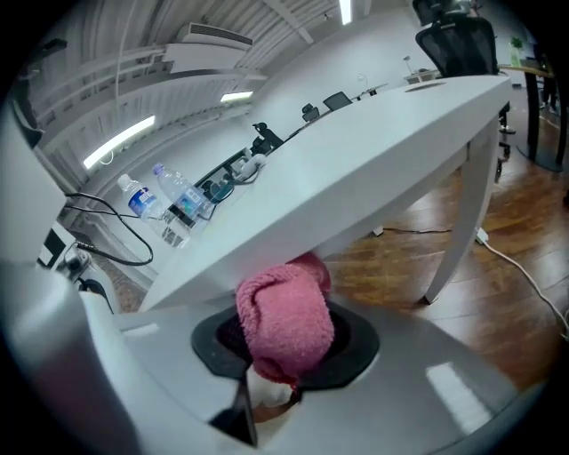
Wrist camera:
Could you estimate how far the surface at (x=383, y=322) is from the camera? (Unit: m) Round it.
=> 0.5
Could you estimate how far the surface at (x=189, y=171) is from the camera? (Unit: m) Round it.
=> 2.9
Could you estimate how far the surface at (x=190, y=147) is from the camera? (Unit: m) Round it.
=> 2.8
Could you estimate how far the surface at (x=412, y=236) is from the camera? (Unit: m) Round it.
=> 0.6
Could you estimate how far the surface at (x=205, y=169) is from the camera? (Unit: m) Round it.
=> 3.2
